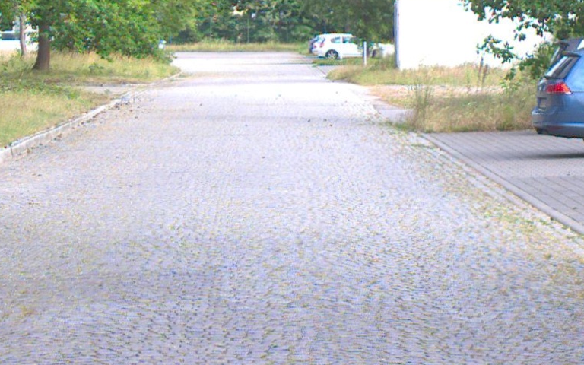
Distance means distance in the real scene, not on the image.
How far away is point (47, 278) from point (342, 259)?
2470 mm

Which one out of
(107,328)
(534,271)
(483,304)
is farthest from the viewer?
(534,271)

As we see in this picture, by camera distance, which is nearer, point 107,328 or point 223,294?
point 107,328

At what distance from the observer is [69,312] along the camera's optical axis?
14.6 metres

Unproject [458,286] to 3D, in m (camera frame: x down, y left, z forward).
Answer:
(0.66, -1.06, 16.75)

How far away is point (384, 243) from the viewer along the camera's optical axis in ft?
64.9

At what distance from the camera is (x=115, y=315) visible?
570 inches

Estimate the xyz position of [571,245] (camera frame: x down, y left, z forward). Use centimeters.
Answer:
(49, -219, 2062)

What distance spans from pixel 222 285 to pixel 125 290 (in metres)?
0.61

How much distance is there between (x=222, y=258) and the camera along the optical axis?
1833 cm

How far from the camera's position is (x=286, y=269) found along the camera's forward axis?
17.4 meters

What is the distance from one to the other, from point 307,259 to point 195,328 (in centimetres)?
470

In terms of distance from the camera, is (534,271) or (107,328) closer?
(107,328)

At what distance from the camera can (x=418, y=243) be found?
19910 millimetres

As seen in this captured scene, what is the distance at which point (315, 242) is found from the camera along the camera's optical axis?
19794 mm

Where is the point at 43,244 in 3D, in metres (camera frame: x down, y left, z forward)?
(0.47, 1.88, 19.73)

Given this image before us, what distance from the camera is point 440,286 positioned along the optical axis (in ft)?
54.9

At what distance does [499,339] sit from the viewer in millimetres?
13685

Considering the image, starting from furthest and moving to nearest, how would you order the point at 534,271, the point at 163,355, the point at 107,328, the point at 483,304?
the point at 534,271, the point at 483,304, the point at 107,328, the point at 163,355

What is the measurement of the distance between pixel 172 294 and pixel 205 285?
609 mm

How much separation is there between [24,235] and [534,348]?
8.07 m

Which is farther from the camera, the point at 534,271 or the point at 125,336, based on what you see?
the point at 534,271

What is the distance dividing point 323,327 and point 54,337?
155 centimetres
